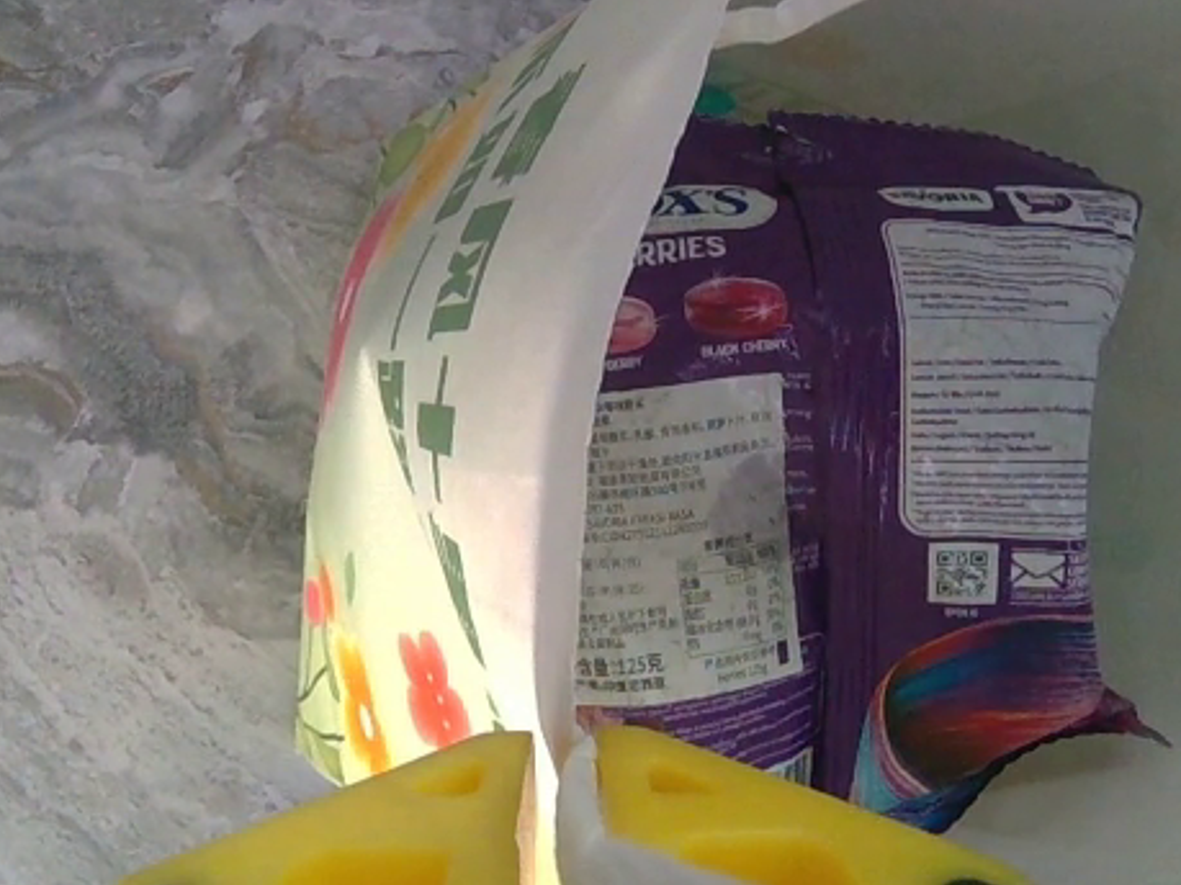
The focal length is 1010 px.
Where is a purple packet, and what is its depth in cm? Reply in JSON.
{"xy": [968, 253], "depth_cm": 19.9}
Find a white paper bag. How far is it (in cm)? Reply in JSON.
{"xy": [1151, 27], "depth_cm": 20.4}
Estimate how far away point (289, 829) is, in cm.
7.1
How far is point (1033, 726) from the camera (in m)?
0.20
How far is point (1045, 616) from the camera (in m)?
0.20
